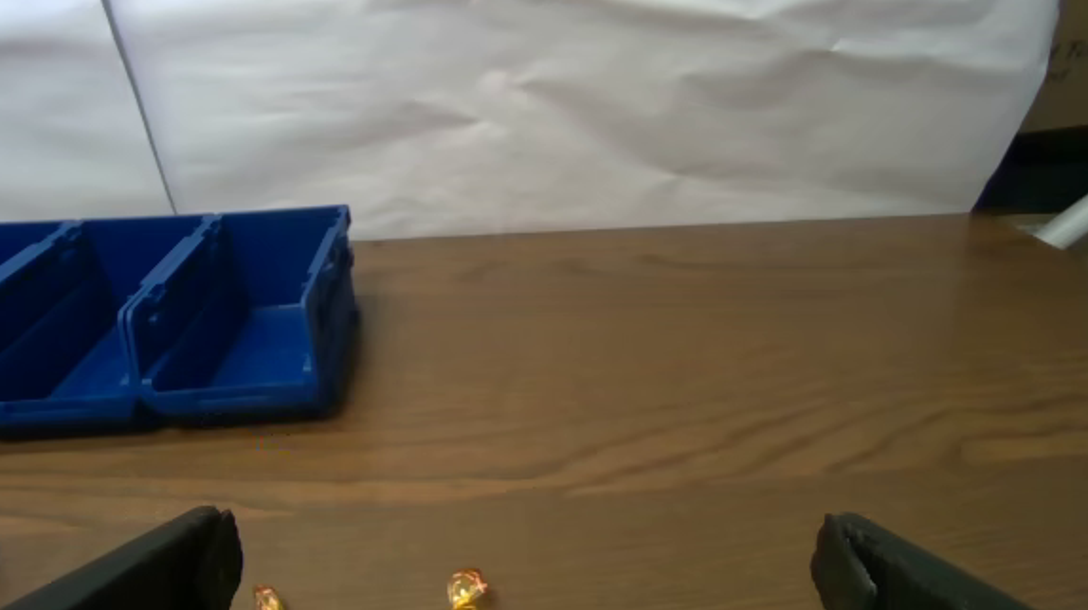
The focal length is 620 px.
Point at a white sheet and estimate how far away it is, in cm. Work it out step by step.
Pixel: (556, 91)
Endpoints: (150, 107), (1028, 107)
Span in pixels = 1028 - 150 = 878 px
Real span ~ 80.8 cm
Distance = focal length * real span / span in pixels = 620 * 80.8 / 878 = 57.1 cm
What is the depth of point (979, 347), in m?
0.435
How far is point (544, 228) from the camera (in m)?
0.614
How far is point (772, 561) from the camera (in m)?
0.285
